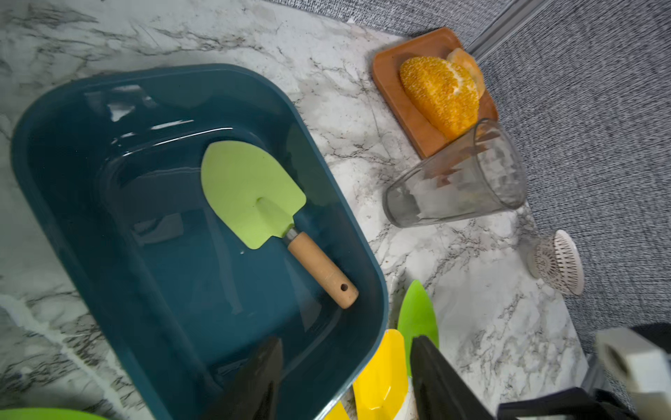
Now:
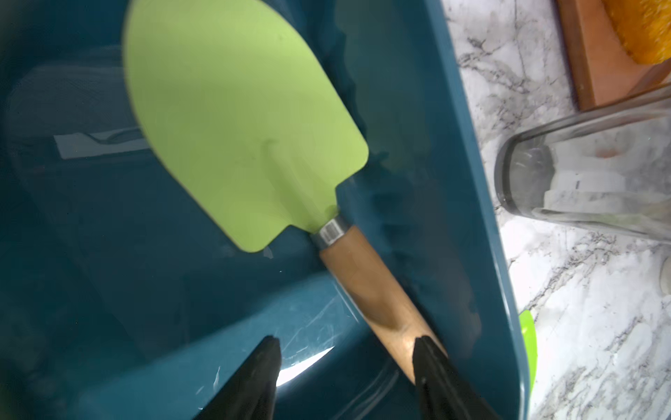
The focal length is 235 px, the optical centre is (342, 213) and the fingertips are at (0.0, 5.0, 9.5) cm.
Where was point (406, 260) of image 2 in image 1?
[332, 247]
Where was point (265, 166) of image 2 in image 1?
[259, 209]
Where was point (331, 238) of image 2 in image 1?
[292, 237]
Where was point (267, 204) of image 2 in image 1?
[260, 226]
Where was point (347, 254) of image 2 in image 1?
[300, 243]
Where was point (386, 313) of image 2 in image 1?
[322, 267]
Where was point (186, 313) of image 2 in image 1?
[225, 279]
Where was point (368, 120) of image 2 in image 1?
[304, 184]
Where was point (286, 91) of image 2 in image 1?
[266, 176]
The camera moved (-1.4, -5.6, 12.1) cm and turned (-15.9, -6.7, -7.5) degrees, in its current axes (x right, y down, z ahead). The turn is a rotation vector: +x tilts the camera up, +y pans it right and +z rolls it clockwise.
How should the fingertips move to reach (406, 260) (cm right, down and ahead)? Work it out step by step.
In image 1: (332, 247)
Lens distortion: small
Without the rotation = (332, 247) rotated by (15.9, 6.7, 7.5) degrees = (360, 182)
Parallax in y = 182 - 260 = -78 px
Pixels from centre = 182 - 213 = -31 px
Depth = (focal length * move down - pixels from centre * move ahead) / parallax = (235 * (-5.6) - (-31) * 12.1) / (-78) = (-1316 - (-375.1)) / (-78) = -940.9 / (-78) = 12.1 cm
Right of the camera = (x - centre x) * depth / focal length = (406 - 342) * 12.1 / 235 = 3.3 cm
Down from the camera = (y - centre y) * depth / focal length = (260 - 213) * 12.1 / 235 = 2.4 cm
From the fingertips = (right, down, depth) - fingertips = (3.3, 2.4, 12.1) - (0.0, 5.0, 9.5) = (3.3, -2.6, 2.6) cm
Would the fingertips close on that exact spot? no
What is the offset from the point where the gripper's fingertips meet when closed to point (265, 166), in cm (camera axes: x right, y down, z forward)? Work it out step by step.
In image 1: (259, 209)
Lens distortion: small, but non-square pixels can throw off triangulation
Depth ~ 9.8 cm
Right of the camera ~ -3.2 cm
Down from the camera ~ -1.8 cm
From the fingertips = (right, down, depth) - fingertips = (-3.2, -1.8, 9.8) - (0.0, 5.0, 9.5) = (-3.2, -6.8, 0.3) cm
Would the fingertips close on that exact spot? no
